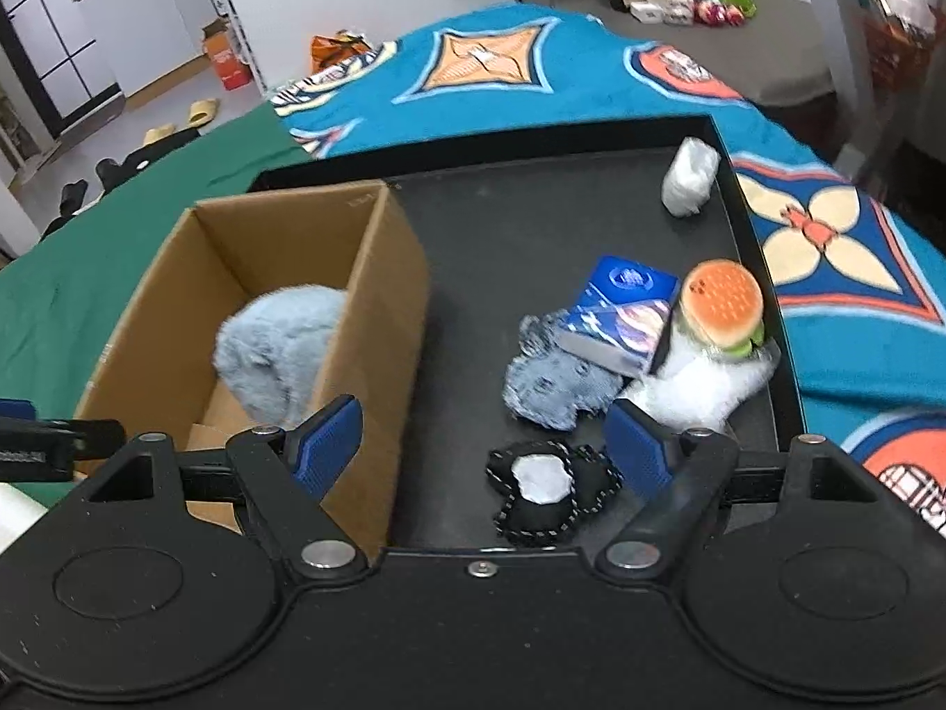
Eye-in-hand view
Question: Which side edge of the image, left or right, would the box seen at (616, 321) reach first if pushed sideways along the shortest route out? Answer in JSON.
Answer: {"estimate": "right"}

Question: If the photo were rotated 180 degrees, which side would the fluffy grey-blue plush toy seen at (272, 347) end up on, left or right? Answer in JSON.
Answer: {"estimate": "right"}

